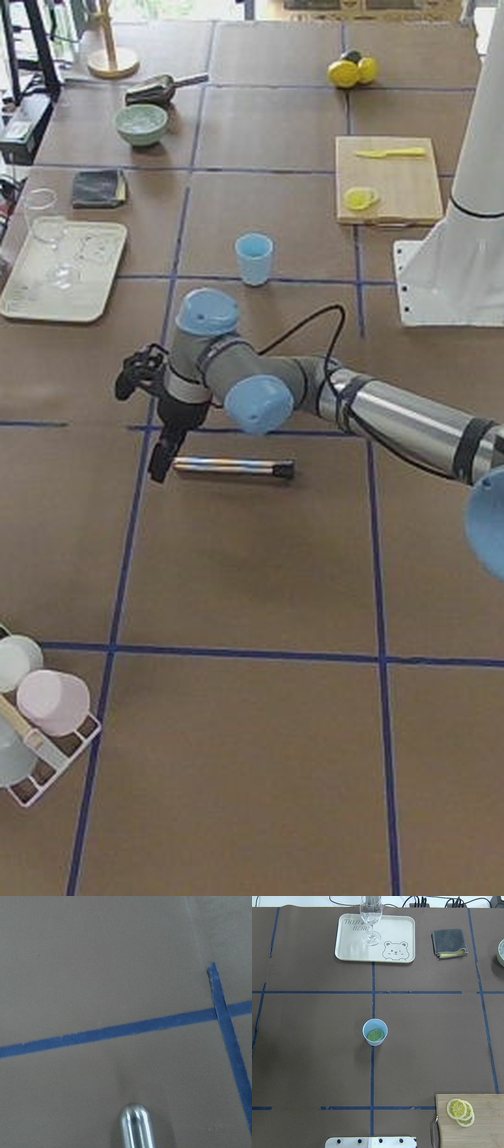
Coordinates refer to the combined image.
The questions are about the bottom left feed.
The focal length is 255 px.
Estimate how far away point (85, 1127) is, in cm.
20.0
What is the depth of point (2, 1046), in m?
0.225
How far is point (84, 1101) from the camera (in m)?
0.205
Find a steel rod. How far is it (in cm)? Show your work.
Pixel: (136, 1129)
Endpoints: (121, 1129), (151, 1125)
Span in the image = sqrt((151 - 121)**2 + (1129 - 1125)**2) = 30 px
Real span ~ 2.3 cm
Distance from the camera = focal length * real span / span in the image = 255 * 2.3 / 30 = 19.6 cm
